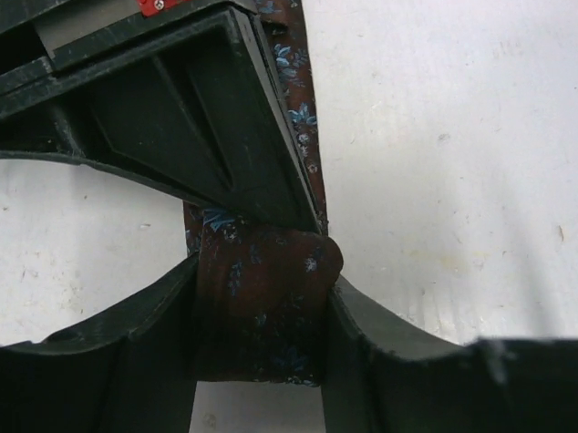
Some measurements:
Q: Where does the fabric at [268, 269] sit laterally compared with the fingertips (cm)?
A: right: 0.4cm
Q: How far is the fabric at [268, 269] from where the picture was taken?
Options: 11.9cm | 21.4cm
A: 11.9cm
